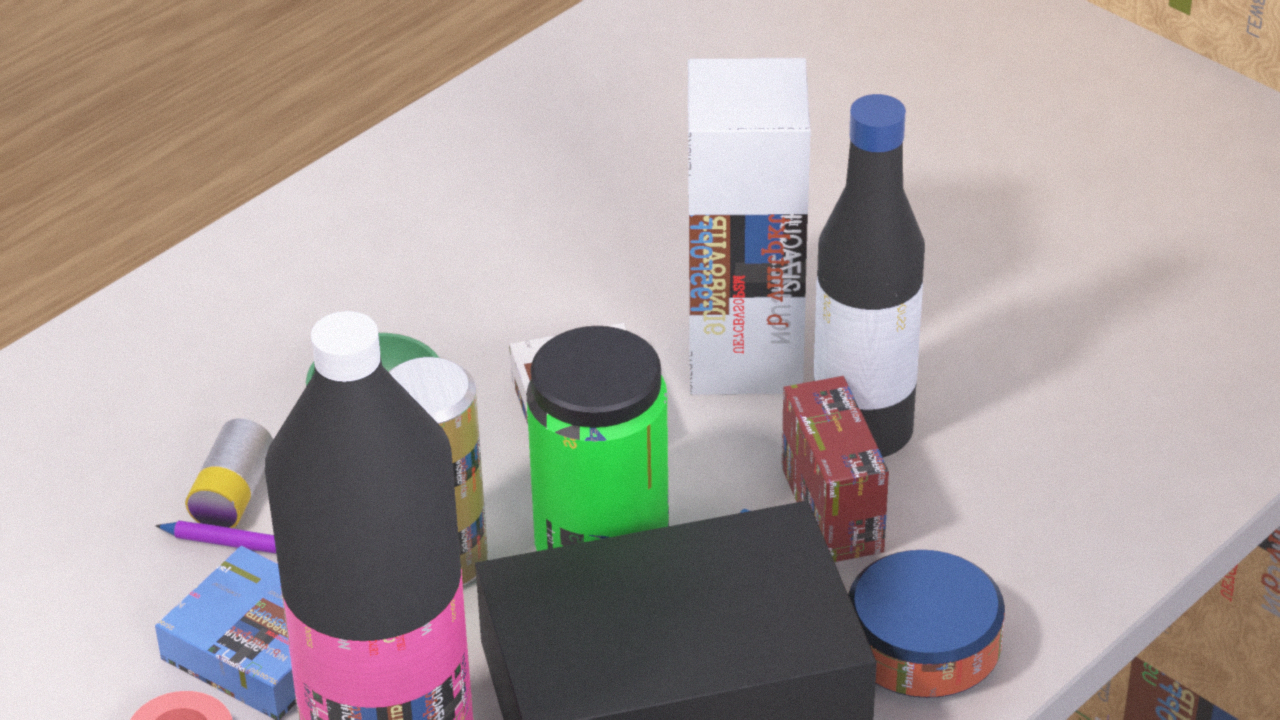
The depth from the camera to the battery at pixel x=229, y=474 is 1.65 metres.
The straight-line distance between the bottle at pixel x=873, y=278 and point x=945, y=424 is 0.15 metres.
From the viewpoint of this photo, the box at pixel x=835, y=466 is 1.60 metres away.
